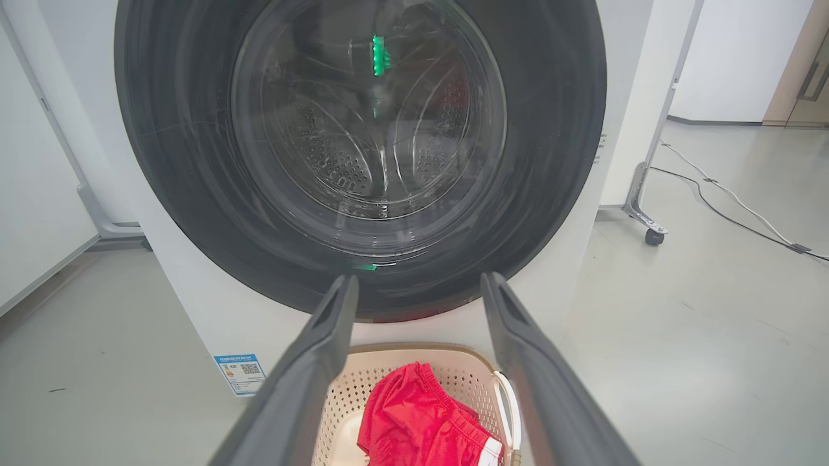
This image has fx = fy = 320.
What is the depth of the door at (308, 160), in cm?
31.3
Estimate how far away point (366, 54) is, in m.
0.33
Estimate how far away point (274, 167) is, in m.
0.38
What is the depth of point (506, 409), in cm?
41.2
